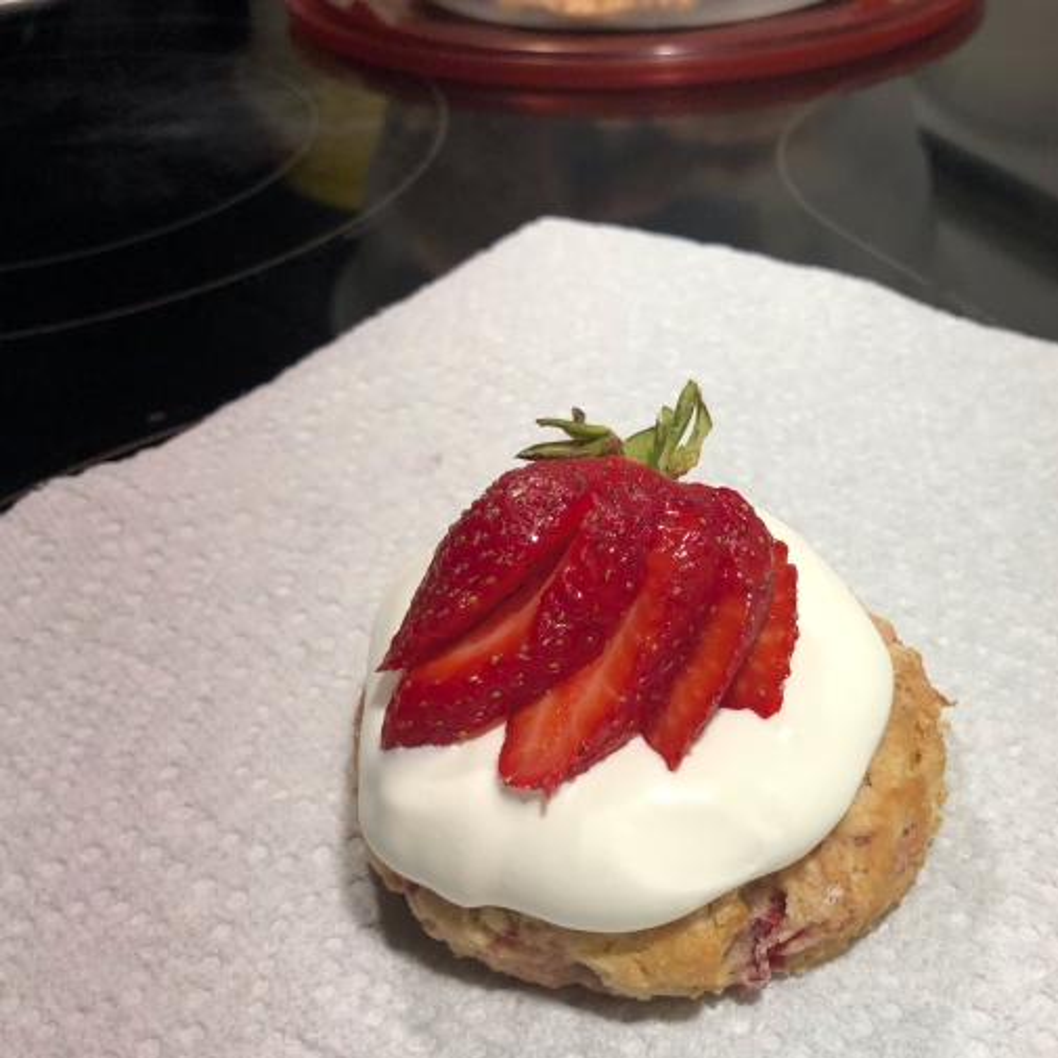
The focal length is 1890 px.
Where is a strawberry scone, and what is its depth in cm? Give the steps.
Pixel: (640, 732)
Edge pixels: (405, 577), (899, 895)
Span in the image = sqrt((899 - 405)^2 + (895 - 577)^2) = 588 px
Physical span ≈ 7.0 cm
Distance from the camera = focal length * physical span / span in the image = 1890 * 7.0 / 588 = 22.5 cm
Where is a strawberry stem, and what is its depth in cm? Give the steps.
Pixel: (642, 445)
Edge pixels: (516, 455), (711, 428)
Span in the image = sqrt((711 - 516)^2 + (455 - 428)^2) = 197 px
Physical span ≈ 2.5 cm
Distance from the camera = focal length * physical span / span in the image = 1890 * 2.5 / 197 = 24.0 cm
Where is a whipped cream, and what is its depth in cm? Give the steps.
Pixel: (635, 795)
Edge pixels: (376, 849), (883, 723)
Span in the image = sqrt((883 - 376)^2 + (849 - 723)^2) = 522 px
Physical span ≈ 6.3 cm
Distance from the camera = focal length * physical span / span in the image = 1890 * 6.3 / 522 = 22.8 cm
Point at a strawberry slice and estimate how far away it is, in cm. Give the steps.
Pixel: (621, 663)
Edge pixels: (529, 788), (713, 533)
Span in the image = sqrt((713 - 529)^2 + (788 - 533)^2) = 314 px
Physical span ≈ 3.7 cm
Distance from the camera = focal length * physical span / span in the image = 1890 * 3.7 / 314 = 22.3 cm
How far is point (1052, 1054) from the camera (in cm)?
23.1
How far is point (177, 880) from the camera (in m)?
0.252
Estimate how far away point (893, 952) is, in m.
0.243
